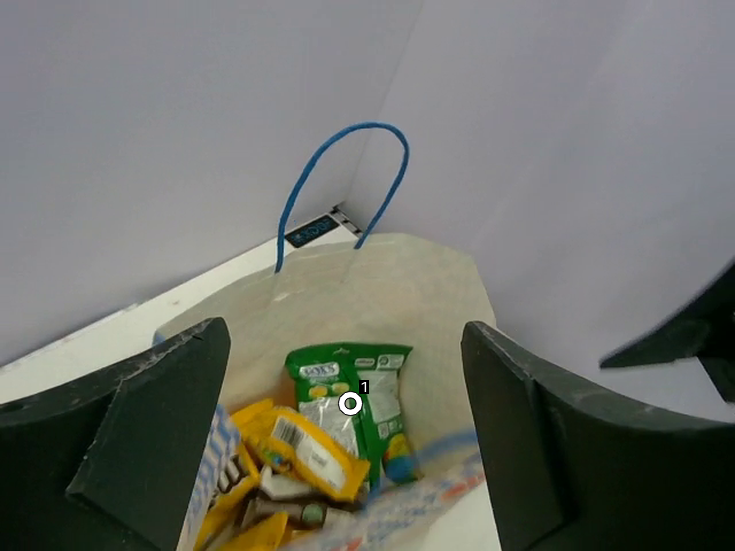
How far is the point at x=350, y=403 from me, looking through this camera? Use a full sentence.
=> The depth of the point at x=350, y=403 is 44.9 centimeters.
